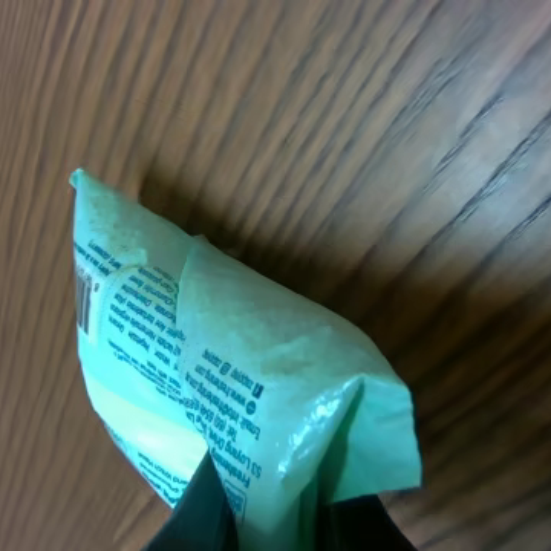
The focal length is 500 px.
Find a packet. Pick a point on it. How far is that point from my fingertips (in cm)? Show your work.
Where the fingertips would meet: at (279, 455), depth ~ 9.5 cm
Packet: at (231, 372), depth ~ 7.8 cm
Forward = object depth - fingertip depth = 7.8 - 9.5 = -1.7 cm
Right of the fingertips ~ -0.7 cm
Down from the fingertips ~ -1.9 cm
Total distance = sqrt(forward**2 + right**2 + down**2) = sqrt((-1.7)**2 + (-0.7)**2 + (-1.9)**2) = 2.6 cm
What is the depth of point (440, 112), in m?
0.103
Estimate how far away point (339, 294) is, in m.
0.124
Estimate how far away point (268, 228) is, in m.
0.133
